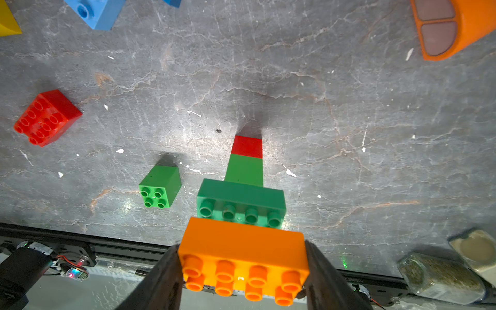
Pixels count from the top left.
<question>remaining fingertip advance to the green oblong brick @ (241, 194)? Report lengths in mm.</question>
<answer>37 millimeters.</answer>
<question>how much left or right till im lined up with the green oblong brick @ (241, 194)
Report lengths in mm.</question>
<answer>Left by 2 millimeters.</answer>
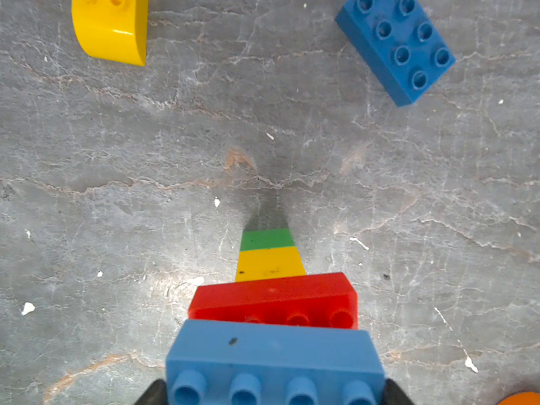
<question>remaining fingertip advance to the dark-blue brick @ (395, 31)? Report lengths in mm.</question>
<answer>128 millimeters.</answer>
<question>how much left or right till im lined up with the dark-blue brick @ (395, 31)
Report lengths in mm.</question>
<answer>Right by 67 millimeters.</answer>
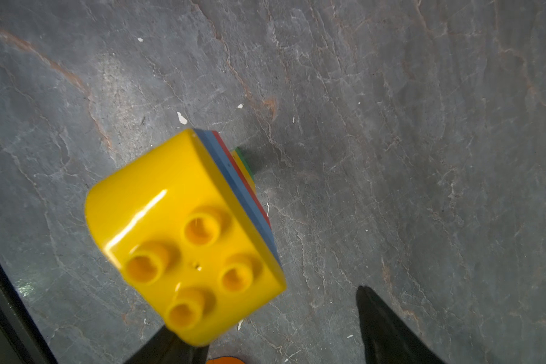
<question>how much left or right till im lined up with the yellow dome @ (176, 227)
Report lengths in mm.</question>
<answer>Left by 30 millimeters.</answer>
